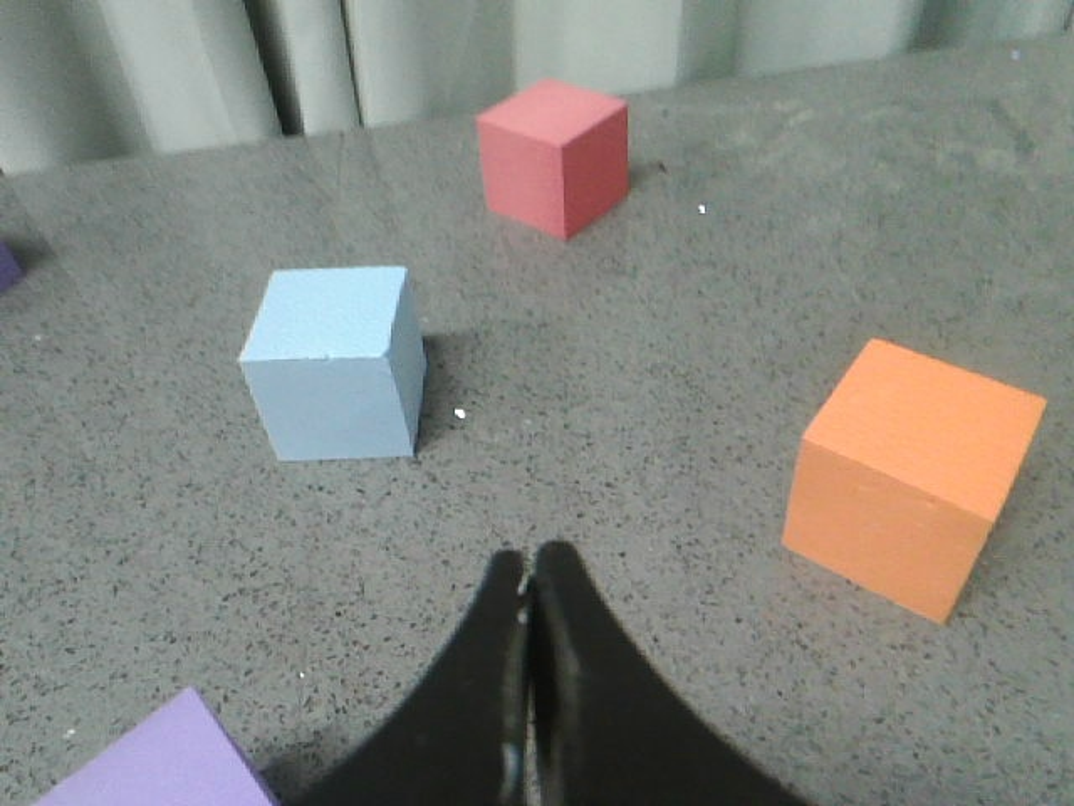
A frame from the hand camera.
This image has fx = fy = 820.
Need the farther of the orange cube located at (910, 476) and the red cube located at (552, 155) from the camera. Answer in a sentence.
Given the orange cube located at (910, 476) and the red cube located at (552, 155), the farther one from the lens is the red cube.
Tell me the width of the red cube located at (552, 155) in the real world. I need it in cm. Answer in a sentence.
Width-wise, the red cube located at (552, 155) comes in at 8.5 centimetres.
